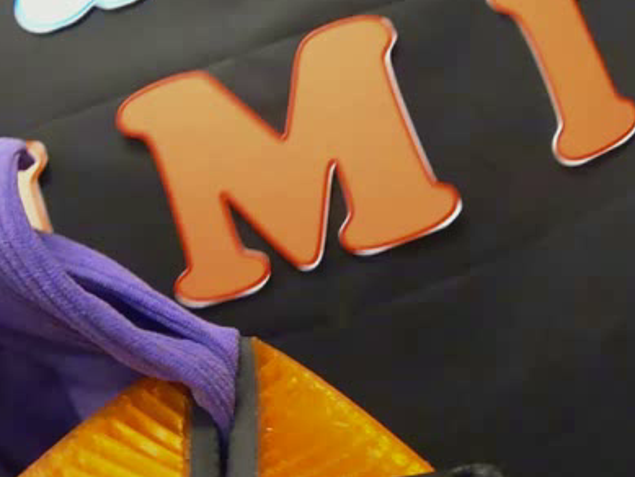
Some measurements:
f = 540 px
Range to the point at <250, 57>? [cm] The point at <250, 57> sits about 61.9 centimeters away.
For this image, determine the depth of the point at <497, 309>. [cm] Somewhere near 64.1 centimeters.
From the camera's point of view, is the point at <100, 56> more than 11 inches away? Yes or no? Yes.
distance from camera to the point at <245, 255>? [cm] Close to 63.4 centimeters.
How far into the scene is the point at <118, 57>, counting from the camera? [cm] Its depth is about 63.2 centimeters.
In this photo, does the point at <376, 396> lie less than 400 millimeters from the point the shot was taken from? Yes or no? No.
